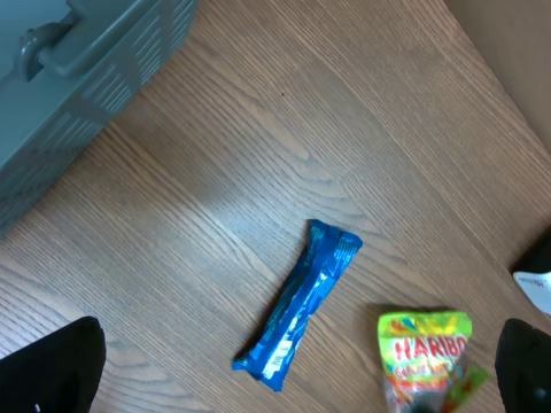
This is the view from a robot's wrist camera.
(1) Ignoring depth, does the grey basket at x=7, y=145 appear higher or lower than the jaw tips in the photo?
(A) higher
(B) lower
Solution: A
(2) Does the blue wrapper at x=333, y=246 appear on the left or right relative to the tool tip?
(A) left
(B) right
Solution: B
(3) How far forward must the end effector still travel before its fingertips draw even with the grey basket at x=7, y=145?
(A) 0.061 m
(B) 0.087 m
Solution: B
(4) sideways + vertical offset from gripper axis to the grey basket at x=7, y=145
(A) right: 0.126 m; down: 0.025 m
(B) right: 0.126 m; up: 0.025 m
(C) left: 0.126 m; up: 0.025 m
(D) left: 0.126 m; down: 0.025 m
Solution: C
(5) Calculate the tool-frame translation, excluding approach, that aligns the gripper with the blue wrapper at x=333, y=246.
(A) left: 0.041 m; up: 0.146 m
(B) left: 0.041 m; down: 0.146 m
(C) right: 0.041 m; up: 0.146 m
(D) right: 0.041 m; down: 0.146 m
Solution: D
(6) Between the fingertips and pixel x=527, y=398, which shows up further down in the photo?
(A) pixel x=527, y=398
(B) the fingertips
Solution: A
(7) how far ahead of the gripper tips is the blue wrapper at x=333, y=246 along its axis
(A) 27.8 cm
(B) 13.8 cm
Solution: A
